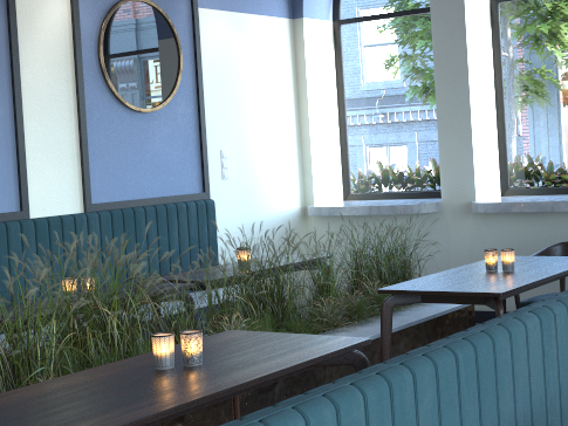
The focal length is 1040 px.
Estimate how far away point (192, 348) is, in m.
3.600
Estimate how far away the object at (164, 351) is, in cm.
361.4
